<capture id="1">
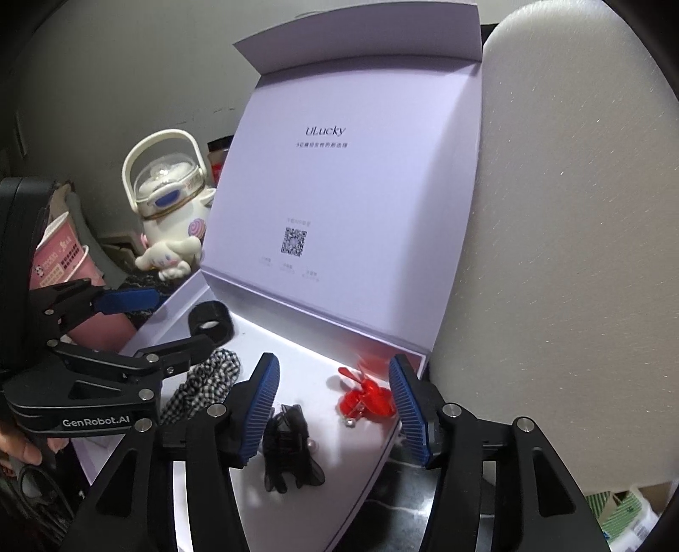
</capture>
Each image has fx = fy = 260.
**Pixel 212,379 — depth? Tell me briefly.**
It's 0.184 m away.

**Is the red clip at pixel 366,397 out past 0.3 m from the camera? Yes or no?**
No

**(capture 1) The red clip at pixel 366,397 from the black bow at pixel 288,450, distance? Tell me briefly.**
Approximately 0.064 m.

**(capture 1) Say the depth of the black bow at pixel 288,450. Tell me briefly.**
I'd say 0.147 m.

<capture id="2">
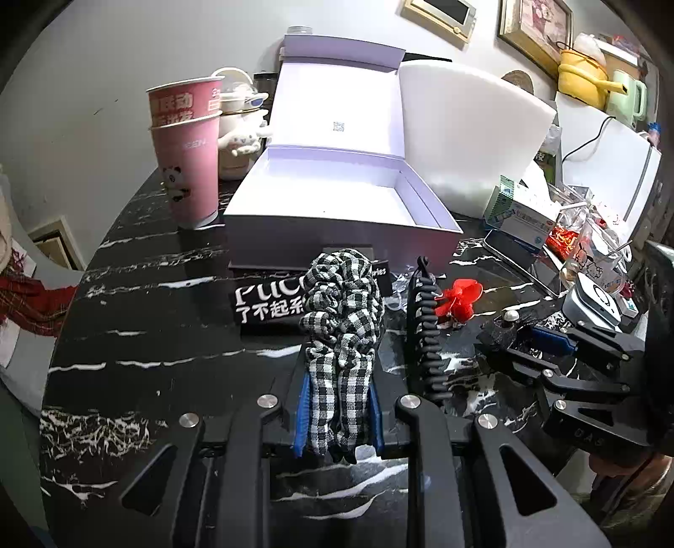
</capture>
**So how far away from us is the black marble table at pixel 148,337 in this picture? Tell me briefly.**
0.169 m or so.

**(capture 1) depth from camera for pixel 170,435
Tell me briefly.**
Its depth is about 0.063 m.

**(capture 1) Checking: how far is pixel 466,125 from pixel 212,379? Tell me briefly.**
Around 0.261 m.

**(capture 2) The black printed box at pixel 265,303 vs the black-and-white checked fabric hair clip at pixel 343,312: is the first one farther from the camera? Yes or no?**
Yes

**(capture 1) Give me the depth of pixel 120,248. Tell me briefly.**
Estimated at 0.762 m.

